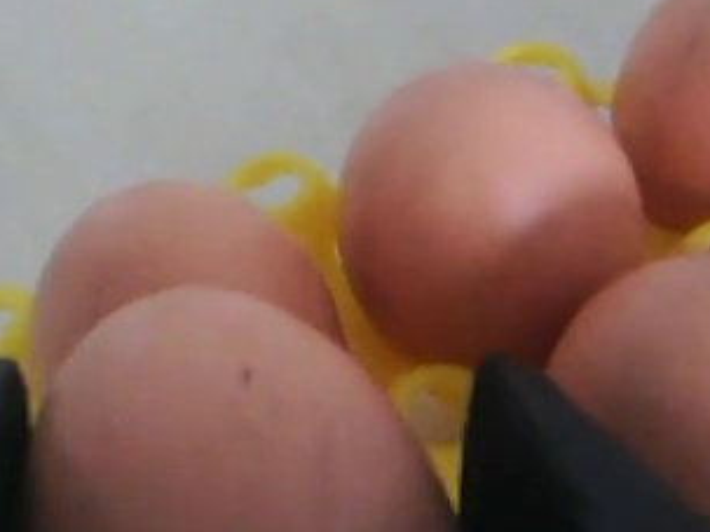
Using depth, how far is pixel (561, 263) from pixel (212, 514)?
About 7.3 cm

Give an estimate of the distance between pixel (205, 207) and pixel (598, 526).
About 7.1 cm

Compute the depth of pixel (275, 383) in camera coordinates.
About 9.5 cm

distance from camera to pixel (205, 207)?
About 14.6 cm

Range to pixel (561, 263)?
About 14.9 cm

